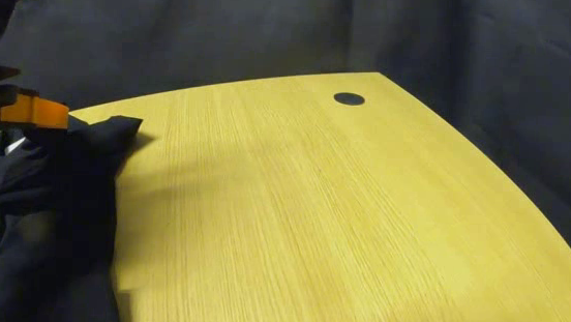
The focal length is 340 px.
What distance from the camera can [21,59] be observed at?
0.568 metres

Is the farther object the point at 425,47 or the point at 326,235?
the point at 425,47

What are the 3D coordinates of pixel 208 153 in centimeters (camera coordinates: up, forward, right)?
(1.3, 42.6, -9.6)

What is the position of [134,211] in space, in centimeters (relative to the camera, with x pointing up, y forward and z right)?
(-5.5, 32.6, -15.5)

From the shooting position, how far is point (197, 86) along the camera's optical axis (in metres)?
0.706

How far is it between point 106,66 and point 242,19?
304 mm

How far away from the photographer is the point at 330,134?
473 mm

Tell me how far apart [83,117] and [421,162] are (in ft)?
1.903

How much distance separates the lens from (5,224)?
0.281 m

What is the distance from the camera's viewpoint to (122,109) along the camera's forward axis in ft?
1.913

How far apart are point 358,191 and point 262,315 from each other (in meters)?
0.190

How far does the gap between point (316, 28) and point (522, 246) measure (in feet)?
1.936

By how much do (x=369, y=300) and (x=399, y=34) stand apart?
2.256ft

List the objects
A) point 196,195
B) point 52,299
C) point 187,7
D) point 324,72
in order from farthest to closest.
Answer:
point 324,72
point 187,7
point 196,195
point 52,299

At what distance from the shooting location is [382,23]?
69.2 centimetres

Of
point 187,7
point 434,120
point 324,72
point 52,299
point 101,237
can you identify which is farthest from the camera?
point 324,72

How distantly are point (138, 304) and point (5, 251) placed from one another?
0.177 meters

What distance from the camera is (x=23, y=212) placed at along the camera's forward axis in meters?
0.296

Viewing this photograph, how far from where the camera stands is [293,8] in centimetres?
64.7

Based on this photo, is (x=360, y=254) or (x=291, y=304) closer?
(x=291, y=304)

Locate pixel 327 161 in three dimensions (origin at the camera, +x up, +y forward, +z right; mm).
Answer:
(2, 412, 51)

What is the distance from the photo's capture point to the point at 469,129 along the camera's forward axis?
864 millimetres

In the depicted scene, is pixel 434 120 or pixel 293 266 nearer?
pixel 293 266
